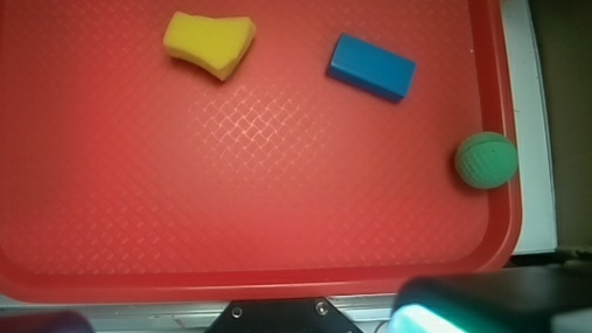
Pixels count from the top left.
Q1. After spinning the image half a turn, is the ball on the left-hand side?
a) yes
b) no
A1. a

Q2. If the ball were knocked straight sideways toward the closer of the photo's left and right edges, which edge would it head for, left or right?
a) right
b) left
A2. a

